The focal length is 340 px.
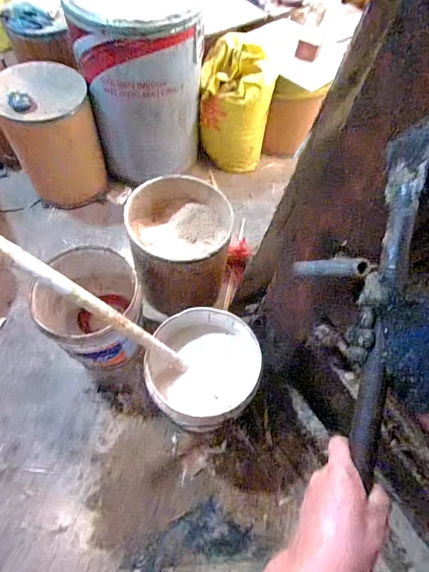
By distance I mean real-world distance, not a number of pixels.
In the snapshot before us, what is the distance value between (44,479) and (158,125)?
1.294 metres

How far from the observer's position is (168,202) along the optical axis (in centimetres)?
117.5

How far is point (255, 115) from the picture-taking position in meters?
1.421

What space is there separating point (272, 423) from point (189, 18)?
1.342 meters

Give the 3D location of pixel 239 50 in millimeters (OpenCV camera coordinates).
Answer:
(99, -923, 1328)

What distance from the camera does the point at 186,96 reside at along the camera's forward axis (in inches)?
51.46

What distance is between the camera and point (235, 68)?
135.5cm

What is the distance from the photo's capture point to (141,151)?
1.435 metres

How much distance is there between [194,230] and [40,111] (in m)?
0.653

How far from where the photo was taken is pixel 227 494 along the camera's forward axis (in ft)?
3.358

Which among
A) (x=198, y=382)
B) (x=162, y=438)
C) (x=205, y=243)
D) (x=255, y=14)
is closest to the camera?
(x=198, y=382)

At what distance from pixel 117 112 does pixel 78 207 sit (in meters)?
0.444

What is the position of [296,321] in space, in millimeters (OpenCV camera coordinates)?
(220, 94, 911)

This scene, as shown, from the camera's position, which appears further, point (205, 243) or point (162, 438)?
point (205, 243)

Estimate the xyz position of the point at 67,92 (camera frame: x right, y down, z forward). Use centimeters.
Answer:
(-51.3, -67.6, 118.7)

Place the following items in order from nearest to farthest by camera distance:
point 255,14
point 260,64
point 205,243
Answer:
point 205,243 < point 260,64 < point 255,14

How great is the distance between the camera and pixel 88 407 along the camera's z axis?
111.4 cm

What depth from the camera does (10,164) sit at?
4.922 ft

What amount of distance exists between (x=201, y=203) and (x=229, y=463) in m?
0.855

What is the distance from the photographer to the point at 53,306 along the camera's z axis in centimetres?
107.5

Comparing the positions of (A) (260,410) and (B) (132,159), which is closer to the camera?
(A) (260,410)

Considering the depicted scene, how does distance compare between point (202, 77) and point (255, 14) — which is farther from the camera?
point (255, 14)

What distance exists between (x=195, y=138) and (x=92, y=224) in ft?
1.955
